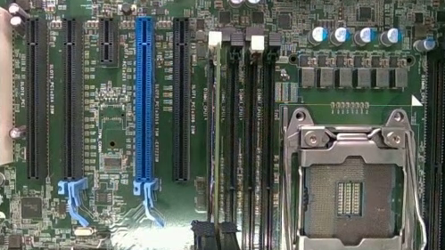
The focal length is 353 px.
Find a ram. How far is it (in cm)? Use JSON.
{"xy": [213, 140], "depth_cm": 19.9}
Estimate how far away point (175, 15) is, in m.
0.200
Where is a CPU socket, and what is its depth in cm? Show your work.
Location: (350, 195)
Opposite edges: (283, 196), (418, 198)
Apparent size = sqrt((418 - 283)^2 + (198 - 196)^2) = 135 px
Real size: about 7.7 cm
Distance from the camera = focal length * real size / apparent size = 353 * 7.7 / 135 = 20.1 cm
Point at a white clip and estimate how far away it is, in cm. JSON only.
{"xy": [215, 39], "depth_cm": 18.2}
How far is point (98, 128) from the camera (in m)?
0.201
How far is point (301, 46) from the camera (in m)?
0.199
